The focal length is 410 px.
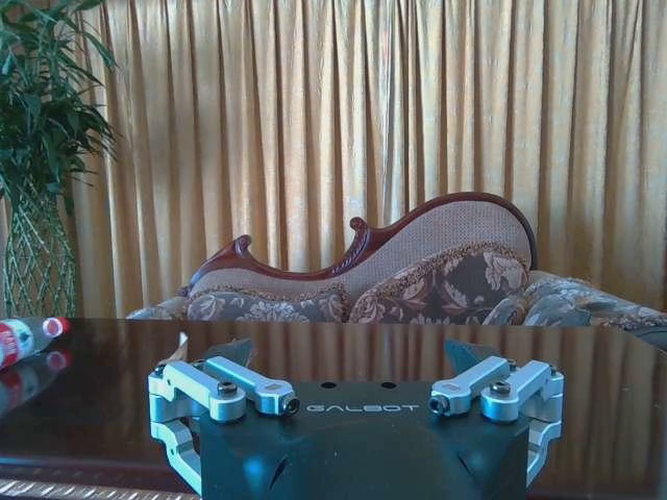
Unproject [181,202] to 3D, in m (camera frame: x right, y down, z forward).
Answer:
(-0.945, -0.324, 2.612)

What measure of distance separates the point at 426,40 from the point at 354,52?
1.377ft

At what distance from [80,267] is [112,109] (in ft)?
3.44

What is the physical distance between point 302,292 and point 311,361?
4.198ft

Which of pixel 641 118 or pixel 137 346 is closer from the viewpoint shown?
pixel 137 346

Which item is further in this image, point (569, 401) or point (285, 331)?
point (285, 331)

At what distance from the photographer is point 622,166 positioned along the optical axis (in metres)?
2.30

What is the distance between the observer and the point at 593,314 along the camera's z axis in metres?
1.14

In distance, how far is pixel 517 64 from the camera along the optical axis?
230.9 centimetres

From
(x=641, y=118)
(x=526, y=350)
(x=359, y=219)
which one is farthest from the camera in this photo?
(x=641, y=118)

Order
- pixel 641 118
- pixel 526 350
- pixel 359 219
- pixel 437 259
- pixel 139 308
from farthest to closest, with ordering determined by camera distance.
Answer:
pixel 139 308
pixel 641 118
pixel 359 219
pixel 437 259
pixel 526 350

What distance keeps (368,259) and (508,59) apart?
1.46m

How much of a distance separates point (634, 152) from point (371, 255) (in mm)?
1657

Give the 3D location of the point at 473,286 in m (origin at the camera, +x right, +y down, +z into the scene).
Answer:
(0.571, 0.134, 1.612)

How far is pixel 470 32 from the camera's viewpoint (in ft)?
7.62

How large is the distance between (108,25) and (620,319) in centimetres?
303.8

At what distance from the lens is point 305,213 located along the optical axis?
2.50 metres

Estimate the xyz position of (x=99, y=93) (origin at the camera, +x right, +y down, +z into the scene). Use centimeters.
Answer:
(-145.2, -101.3, 255.6)

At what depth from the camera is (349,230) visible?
2480 mm

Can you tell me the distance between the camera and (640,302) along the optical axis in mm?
2319

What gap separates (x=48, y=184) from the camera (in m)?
1.96

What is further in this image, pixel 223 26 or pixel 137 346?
pixel 223 26

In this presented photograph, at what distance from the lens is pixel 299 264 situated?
8.315 ft
